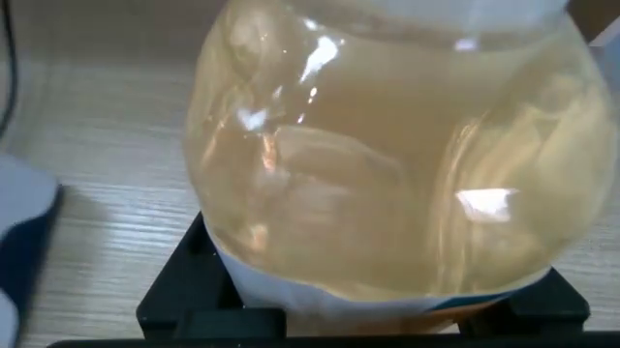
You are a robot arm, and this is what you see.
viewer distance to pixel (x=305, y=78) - 20.7 centimetres.
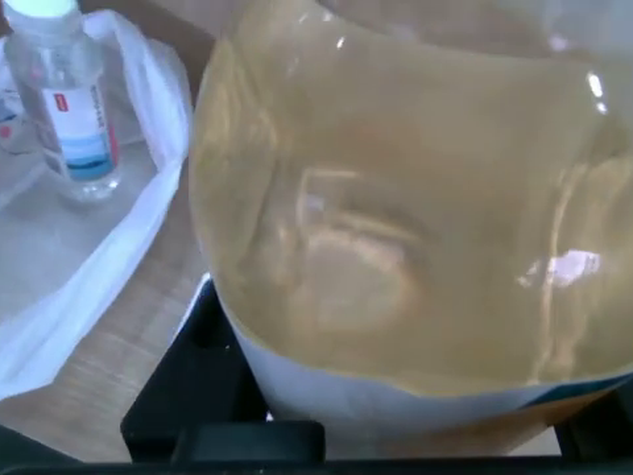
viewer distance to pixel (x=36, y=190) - 43.6 centimetres.
